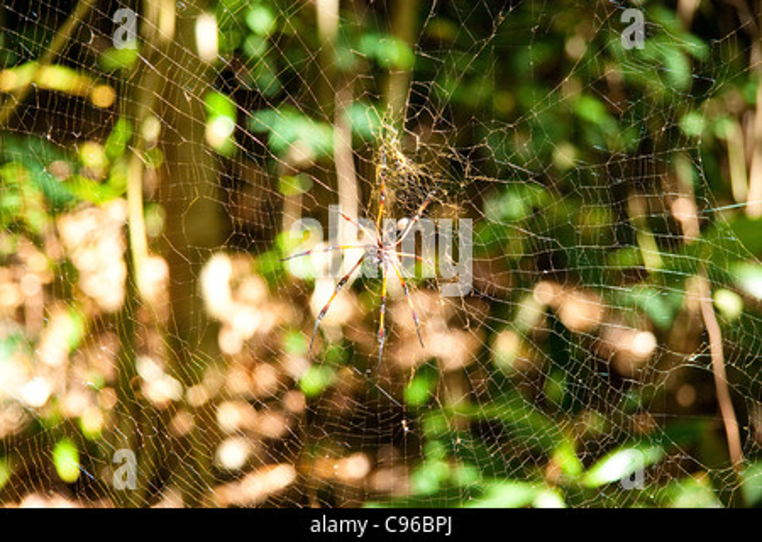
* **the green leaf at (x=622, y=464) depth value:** 34 inches.
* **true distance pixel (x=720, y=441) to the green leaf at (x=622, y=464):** 6 inches.
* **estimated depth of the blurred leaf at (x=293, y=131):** 34 inches.
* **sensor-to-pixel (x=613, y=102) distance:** 35 inches.
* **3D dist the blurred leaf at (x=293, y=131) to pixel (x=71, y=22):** 13 inches.
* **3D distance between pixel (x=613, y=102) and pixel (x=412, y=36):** 11 inches.
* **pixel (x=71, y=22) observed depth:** 34 inches.
